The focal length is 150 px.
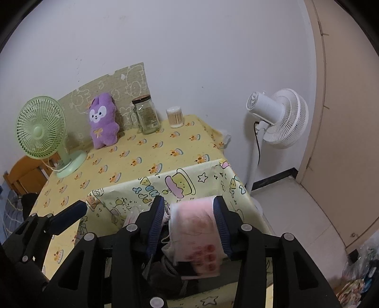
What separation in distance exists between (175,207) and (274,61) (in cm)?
82.5

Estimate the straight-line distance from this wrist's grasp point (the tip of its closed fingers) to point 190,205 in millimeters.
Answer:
48

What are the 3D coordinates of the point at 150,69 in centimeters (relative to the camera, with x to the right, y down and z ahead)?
(-15.2, -37.8, 48.7)

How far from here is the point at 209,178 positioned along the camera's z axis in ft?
0.616

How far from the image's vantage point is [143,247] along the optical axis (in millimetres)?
67

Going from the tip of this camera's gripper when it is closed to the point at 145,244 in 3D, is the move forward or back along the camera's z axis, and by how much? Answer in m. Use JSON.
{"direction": "back", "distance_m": 0.060}

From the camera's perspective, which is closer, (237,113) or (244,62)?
(244,62)

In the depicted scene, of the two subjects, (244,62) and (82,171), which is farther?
(244,62)

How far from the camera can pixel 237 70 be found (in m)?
0.544

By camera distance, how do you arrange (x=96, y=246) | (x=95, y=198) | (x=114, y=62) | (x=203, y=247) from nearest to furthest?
(x=96, y=246), (x=203, y=247), (x=95, y=198), (x=114, y=62)

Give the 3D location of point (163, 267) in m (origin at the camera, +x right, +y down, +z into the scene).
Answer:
(-0.026, 0.105, 0.118)

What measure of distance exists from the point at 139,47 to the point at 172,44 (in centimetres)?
13.3

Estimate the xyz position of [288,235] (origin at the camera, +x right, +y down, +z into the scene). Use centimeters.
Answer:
(5.9, 4.3, 6.3)

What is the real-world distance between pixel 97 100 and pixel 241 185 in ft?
2.008

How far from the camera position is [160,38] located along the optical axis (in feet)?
1.363

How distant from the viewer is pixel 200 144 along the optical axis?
15.86 inches

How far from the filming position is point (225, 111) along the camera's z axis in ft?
2.153

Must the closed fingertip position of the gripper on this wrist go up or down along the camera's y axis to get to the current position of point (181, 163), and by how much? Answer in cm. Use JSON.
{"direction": "up", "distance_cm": 3.6}

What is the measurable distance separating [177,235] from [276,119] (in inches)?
22.93

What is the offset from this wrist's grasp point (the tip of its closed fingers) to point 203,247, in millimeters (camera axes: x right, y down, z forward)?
(14, 49, 1)

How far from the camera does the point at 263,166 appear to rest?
942 millimetres

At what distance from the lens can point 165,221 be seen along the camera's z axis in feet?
0.570

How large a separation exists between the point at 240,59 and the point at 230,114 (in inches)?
11.25

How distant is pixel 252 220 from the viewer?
0.117m

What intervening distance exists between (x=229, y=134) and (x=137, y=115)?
46.9cm

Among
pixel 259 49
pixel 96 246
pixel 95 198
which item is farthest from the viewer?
pixel 259 49

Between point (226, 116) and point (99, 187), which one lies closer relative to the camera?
point (99, 187)
